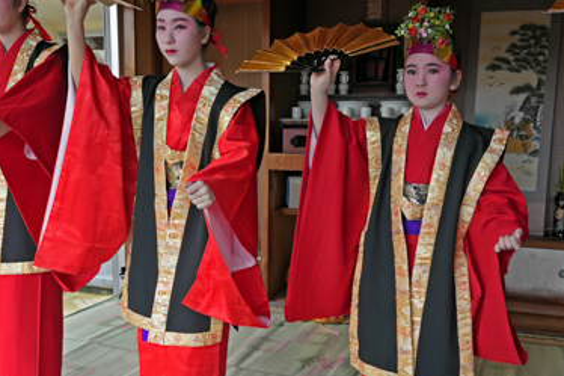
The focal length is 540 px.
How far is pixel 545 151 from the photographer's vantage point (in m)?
4.13

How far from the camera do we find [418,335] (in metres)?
2.11

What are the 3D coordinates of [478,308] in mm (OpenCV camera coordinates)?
(800, 490, 2066)

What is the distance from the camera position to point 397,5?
4.52 m

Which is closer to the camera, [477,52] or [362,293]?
[362,293]

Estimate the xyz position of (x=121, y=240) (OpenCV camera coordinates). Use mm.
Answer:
(-677, 234, 2373)

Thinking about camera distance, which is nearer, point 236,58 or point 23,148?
point 23,148

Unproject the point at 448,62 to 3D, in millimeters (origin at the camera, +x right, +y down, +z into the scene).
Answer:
(684, -504, 2148)

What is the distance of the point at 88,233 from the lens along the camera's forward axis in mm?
2337

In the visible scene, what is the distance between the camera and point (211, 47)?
482 cm

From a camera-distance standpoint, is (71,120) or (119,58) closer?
(71,120)

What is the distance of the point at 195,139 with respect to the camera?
226 centimetres

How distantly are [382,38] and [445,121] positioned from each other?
431 mm

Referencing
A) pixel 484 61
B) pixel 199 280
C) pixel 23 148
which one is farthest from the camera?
pixel 484 61

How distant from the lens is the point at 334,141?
2.34 metres

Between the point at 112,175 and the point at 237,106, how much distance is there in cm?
62

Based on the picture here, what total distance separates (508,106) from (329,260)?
2.62m

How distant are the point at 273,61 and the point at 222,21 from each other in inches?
102

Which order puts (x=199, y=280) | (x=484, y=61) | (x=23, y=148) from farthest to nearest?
(x=484, y=61)
(x=23, y=148)
(x=199, y=280)

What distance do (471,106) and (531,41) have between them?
0.66 metres

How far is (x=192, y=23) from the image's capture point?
2270 millimetres

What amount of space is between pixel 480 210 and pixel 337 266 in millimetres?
677

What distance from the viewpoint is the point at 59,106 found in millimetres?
2548
